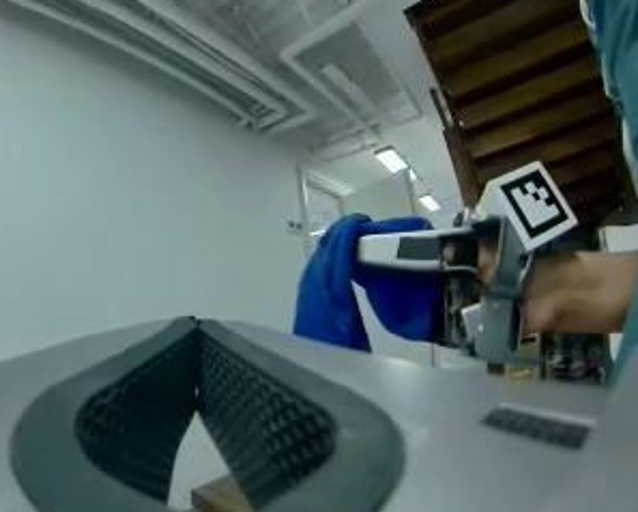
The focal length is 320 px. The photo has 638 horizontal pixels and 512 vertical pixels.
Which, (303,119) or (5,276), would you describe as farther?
(303,119)

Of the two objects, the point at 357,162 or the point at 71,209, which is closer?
the point at 71,209

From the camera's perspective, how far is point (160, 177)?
1537 mm

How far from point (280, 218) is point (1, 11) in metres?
2.262

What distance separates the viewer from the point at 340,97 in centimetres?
233.4

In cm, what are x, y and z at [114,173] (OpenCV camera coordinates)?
(-94.8, -36.1, 129.1)

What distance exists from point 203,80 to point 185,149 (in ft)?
1.596

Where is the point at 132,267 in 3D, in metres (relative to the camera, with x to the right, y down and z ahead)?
(-0.838, 0.092, 1.353)

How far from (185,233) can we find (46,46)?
4.096ft

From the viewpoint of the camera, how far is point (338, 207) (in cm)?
367.7

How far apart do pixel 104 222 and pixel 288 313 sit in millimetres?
1500

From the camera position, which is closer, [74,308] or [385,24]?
[74,308]

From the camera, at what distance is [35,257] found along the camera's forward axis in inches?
37.32

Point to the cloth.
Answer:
(336, 282)

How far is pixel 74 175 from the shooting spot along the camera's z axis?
1099mm

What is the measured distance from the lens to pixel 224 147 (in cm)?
204.8

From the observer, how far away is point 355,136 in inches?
124.35

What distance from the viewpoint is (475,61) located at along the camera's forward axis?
198.3 centimetres
